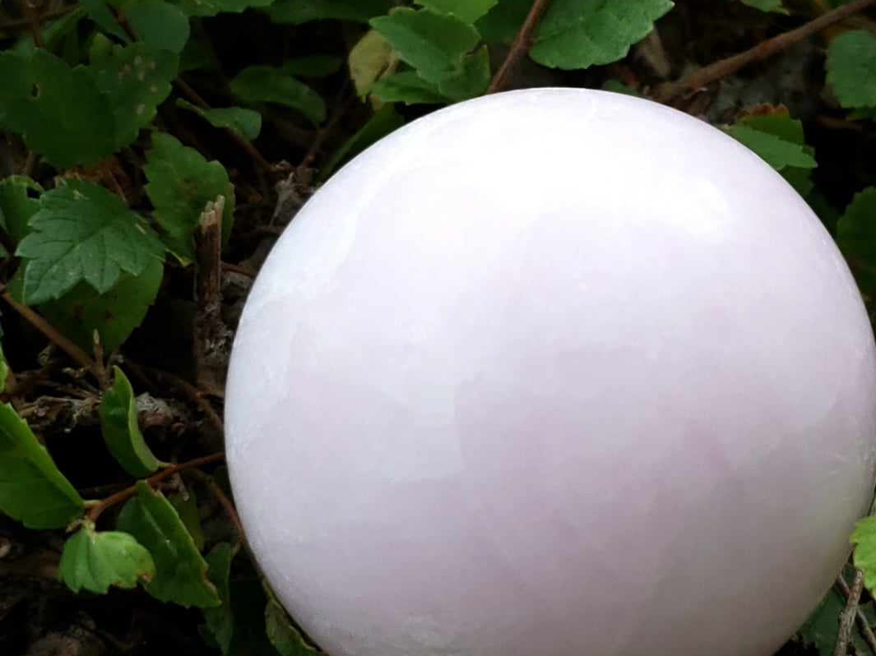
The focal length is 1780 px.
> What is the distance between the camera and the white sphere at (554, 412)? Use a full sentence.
Along the camera's viewing axis, the white sphere at (554, 412) is 187 millimeters out.
